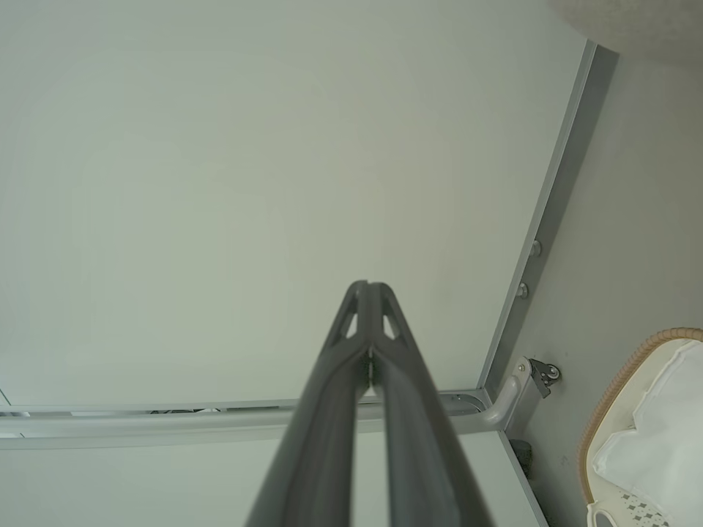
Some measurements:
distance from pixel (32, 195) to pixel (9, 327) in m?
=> 0.309
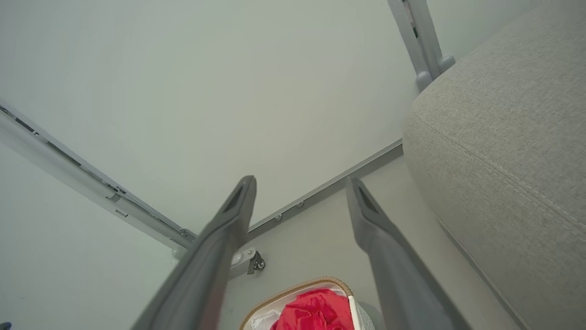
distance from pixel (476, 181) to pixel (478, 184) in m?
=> 0.004
